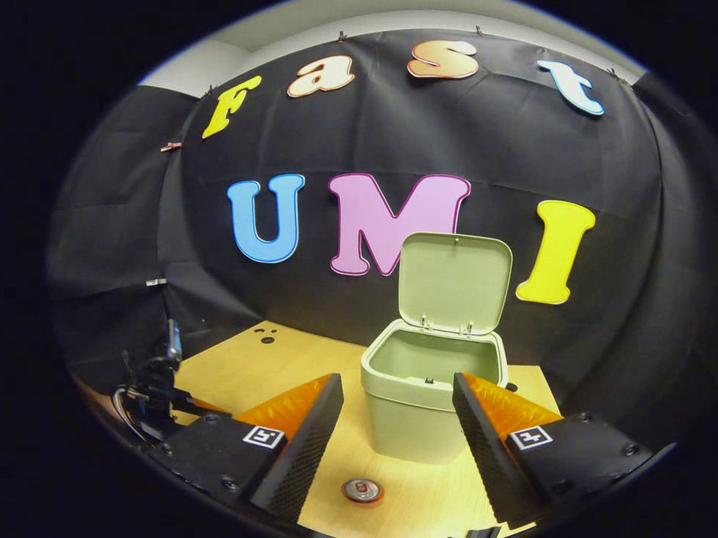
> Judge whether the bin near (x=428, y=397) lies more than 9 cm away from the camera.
Yes
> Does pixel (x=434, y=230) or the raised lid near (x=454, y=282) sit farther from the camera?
Pixel (x=434, y=230)
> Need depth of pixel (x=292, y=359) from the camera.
Around 68.4 cm
